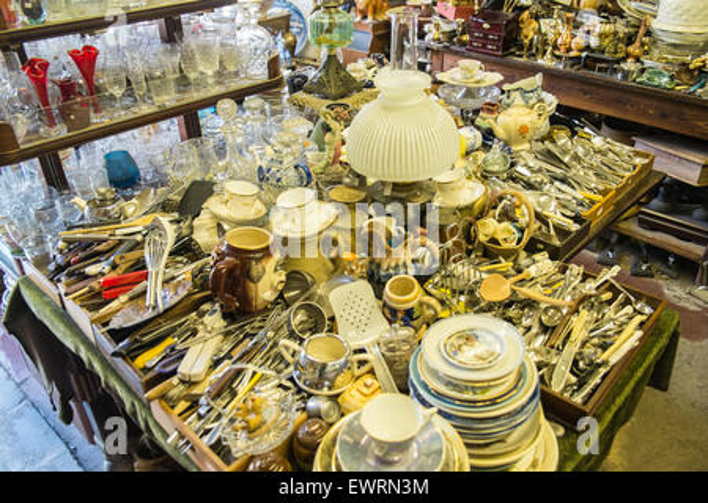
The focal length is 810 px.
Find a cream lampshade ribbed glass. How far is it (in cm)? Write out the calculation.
Position in the image: (401, 131)
Opposite edges: (395, 181), (411, 71)
Apparent size = √((411 - 395)² + (181 - 71)²) = 111 px
Physical size ≈ 21.3 cm
Distance from the camera = focal length × physical size / apparent size = 810 × 21.3 / 111 = 155.4 cm
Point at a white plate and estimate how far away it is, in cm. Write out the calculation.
Position in the image: (486, 409)
Opposite edges: (425, 404), (537, 389)
Apparent size = √((537 - 425)² + (404 - 389)²) = 113 px
Physical size ≈ 17.4 cm
Distance from the camera = focal length × physical size / apparent size = 810 × 17.4 / 113 = 124.7 cm
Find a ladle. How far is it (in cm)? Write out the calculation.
Position in the image: (505, 286)
Opposite edges: (482, 283), (570, 302)
Apparent size = √((570 - 482)² + (302 - 283)²) = 90 px
Physical size ≈ 17.4 cm
Distance from the camera = focal length × physical size / apparent size = 810 × 17.4 / 90 = 156.6 cm
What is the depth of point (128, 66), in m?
1.938
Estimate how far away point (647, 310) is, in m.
1.589
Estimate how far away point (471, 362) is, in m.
1.279
